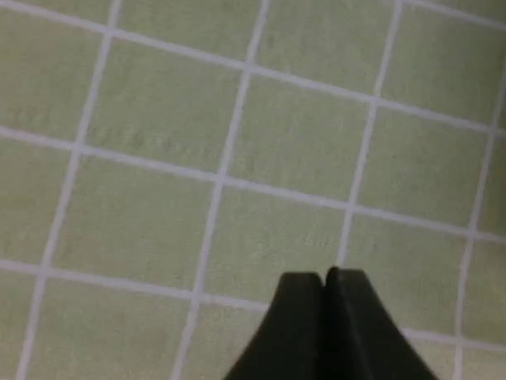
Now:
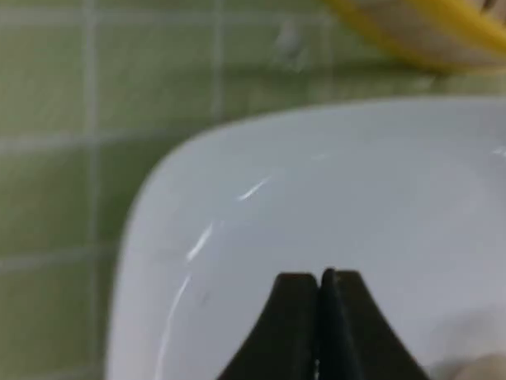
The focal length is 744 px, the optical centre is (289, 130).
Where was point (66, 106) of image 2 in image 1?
out of view
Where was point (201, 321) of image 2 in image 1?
out of view
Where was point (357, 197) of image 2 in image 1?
out of view
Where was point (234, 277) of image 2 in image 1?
out of view
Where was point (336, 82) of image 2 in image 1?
out of view
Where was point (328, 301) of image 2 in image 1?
on the gripper
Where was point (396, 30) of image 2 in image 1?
out of view
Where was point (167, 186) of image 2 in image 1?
out of view
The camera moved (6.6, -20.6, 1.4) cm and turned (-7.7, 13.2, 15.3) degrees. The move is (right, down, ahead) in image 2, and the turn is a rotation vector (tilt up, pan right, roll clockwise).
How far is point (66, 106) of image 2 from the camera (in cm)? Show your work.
Match in image 1: out of view, so can't triangulate
Depth ≈ 26.4 cm
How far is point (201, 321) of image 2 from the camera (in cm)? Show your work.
Match in image 1: out of view, so can't triangulate
Depth ≈ 28.2 cm
